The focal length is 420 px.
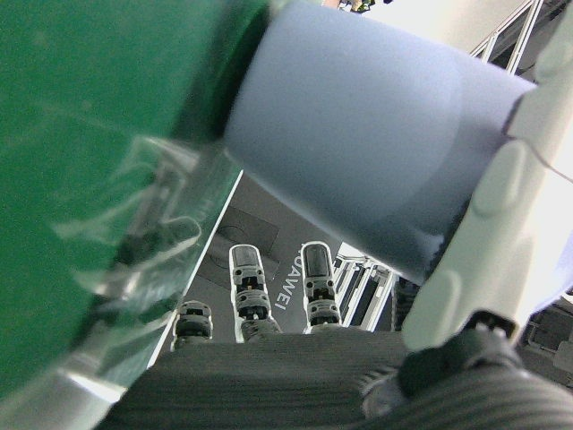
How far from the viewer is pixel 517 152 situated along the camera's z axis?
75 millimetres

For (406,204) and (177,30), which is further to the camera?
(406,204)

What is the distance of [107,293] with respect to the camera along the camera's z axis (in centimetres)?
9.7

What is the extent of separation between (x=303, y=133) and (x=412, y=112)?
27mm

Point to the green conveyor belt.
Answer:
(80, 151)

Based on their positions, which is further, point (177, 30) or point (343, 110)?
point (343, 110)

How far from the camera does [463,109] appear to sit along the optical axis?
9.8 cm

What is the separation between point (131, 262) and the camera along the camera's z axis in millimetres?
104

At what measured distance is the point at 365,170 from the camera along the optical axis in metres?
0.104

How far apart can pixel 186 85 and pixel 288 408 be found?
64 millimetres

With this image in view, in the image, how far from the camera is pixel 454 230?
8.5 cm

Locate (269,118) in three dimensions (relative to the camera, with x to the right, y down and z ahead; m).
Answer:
(-0.005, -0.026, 0.110)

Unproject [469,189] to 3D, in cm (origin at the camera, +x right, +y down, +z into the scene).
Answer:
(4.3, -0.7, 9.9)

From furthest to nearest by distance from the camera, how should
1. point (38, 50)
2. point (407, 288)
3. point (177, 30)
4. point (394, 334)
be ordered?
point (407, 288) > point (394, 334) > point (177, 30) > point (38, 50)

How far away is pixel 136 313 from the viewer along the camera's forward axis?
137 mm

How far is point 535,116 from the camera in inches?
3.01

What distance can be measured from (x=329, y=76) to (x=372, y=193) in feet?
0.101

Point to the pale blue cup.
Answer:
(376, 151)

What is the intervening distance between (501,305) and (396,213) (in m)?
0.040
